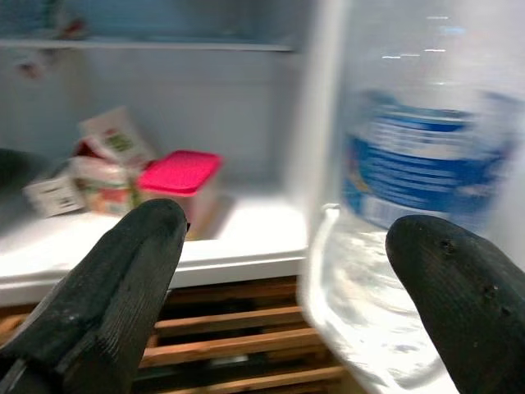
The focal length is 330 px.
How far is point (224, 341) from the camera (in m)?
0.295
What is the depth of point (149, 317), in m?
0.076
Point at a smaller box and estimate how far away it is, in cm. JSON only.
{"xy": [184, 176], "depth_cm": 33.5}
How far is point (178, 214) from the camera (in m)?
0.096
